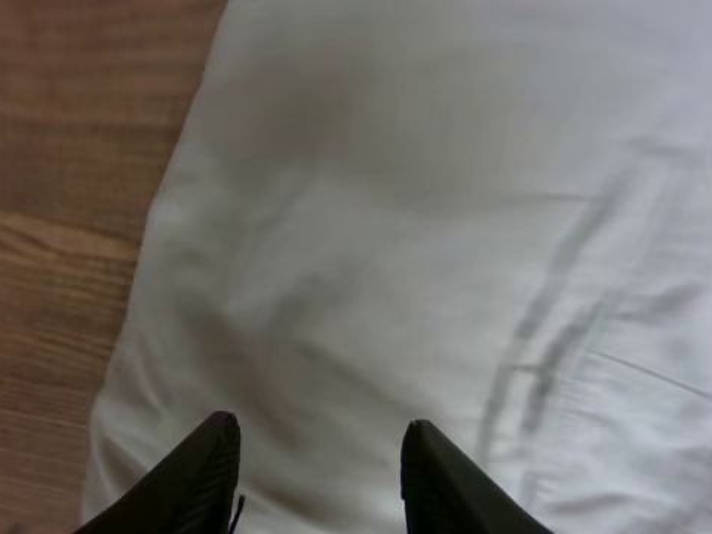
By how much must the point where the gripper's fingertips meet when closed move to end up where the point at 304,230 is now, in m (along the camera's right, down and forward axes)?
(-0.015, -0.049, 0.108)

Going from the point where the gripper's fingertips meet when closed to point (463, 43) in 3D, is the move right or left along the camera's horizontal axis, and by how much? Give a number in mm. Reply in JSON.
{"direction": "right", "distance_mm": 48}

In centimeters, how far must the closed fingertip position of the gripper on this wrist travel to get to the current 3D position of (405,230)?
12.3

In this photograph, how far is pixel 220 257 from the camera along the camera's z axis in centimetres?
20.4

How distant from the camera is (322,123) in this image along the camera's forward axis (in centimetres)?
19.3

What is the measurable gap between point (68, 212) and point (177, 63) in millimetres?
79

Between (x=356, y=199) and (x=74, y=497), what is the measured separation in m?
0.205

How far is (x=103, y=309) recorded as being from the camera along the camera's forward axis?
0.209 m

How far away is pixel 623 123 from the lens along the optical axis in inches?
7.77

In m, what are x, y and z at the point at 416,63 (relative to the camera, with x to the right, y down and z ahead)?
(0.023, -0.079, 0.189)

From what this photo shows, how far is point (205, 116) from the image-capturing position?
191 millimetres

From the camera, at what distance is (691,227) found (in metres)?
0.206

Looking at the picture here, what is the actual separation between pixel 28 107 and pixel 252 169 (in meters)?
0.095

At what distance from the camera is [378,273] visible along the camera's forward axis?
0.208m

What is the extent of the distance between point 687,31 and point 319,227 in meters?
0.159

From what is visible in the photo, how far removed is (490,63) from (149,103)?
0.446 feet

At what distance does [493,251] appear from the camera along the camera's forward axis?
20.8 centimetres

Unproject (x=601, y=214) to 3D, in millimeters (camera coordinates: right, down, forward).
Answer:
(101, -22, 206)

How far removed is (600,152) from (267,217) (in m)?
0.138

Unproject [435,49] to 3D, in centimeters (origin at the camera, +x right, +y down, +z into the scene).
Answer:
(3.0, -8.4, 18.8)

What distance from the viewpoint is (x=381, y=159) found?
0.648 ft

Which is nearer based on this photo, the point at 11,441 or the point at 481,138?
the point at 481,138

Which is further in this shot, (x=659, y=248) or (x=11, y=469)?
(x=11, y=469)

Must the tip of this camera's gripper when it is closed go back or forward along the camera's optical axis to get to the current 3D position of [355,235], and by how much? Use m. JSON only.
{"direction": "forward", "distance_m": 0.109}

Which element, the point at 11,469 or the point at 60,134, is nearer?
the point at 60,134
